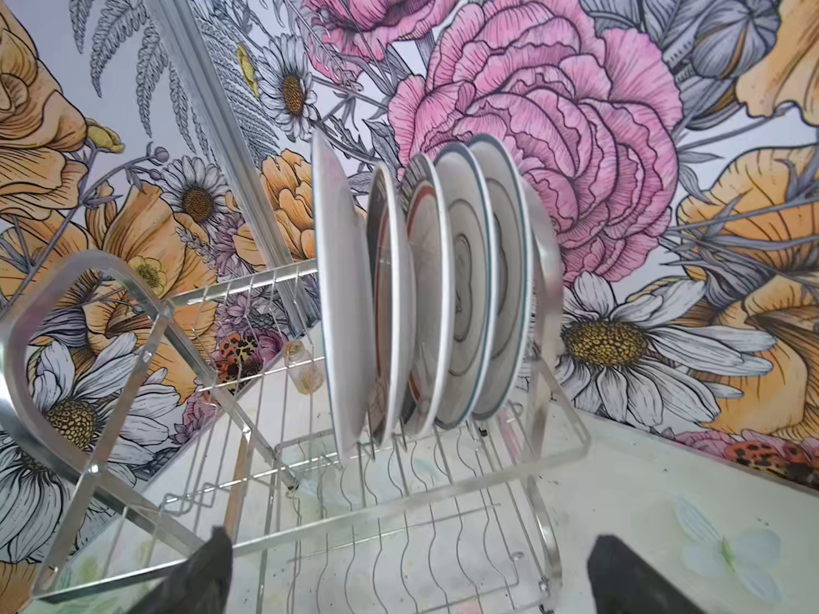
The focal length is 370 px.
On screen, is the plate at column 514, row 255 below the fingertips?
no
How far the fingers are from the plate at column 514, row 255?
5.5 in
